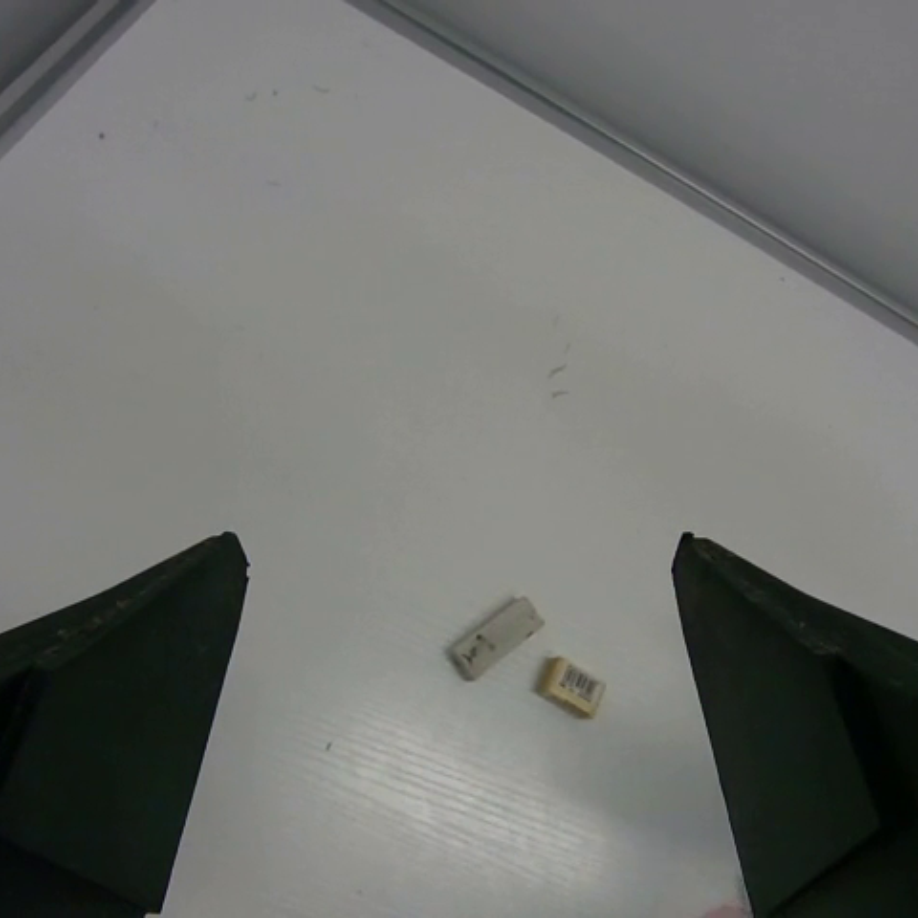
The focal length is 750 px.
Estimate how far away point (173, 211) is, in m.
0.45
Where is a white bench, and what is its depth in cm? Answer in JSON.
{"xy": [314, 308], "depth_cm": 46.1}
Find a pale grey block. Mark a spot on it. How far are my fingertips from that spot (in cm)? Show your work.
Where the fingertips would meet: at (456, 554), depth ≈ 14.9 cm
Pale grey block: at (498, 637), depth ≈ 41.6 cm
Forward = object depth - fingertip depth = 41.6 - 14.9 = 26.7 cm
Right of the fingertips ≈ 1.1 cm
Down from the fingertips ≈ 8.0 cm
Straight-line distance = √(forward² + right² + down²) = √(26.7² + 1.1² + 8.0²) = 27.9 cm
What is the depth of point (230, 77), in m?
0.50
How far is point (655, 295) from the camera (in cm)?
57.0
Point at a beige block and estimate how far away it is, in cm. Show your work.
Position in the image: (574, 685)
Edges: (543, 671), (600, 702)
Span in pixels = √((600 - 543)² + (702 - 671)²) = 65 px
Real span ≈ 3.7 cm
Distance from the camera = focal length × real span / span in pixels = 750 × 3.7 / 65 = 42.7 cm
